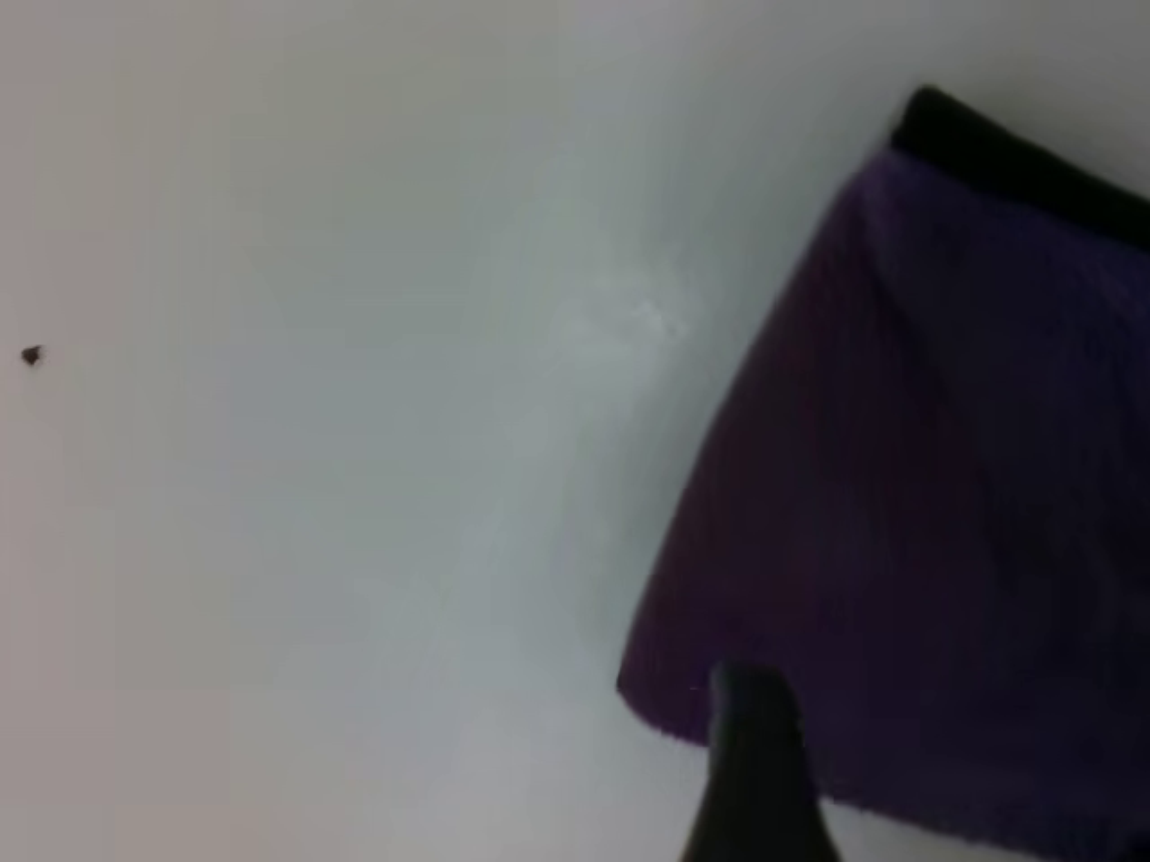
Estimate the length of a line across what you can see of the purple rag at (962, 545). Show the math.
Actual span ~ 11.5 cm
Edge pixels: (859, 807), (1089, 224)
Span in the image = sqrt((1089 - 859)**2 + (807 - 224)**2) = 627 px
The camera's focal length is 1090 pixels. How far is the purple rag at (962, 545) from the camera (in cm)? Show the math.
Distance from the camera = focal length * actual span / span in the image = 1090 * 11.5 / 627 = 20.0 cm
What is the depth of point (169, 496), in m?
0.229
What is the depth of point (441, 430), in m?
0.224
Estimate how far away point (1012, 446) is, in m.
0.197
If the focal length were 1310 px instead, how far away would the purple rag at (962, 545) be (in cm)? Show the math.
Distance from the camera = focal length * actual span / span in the image = 1310 * 11.5 / 627 = 24.0 cm
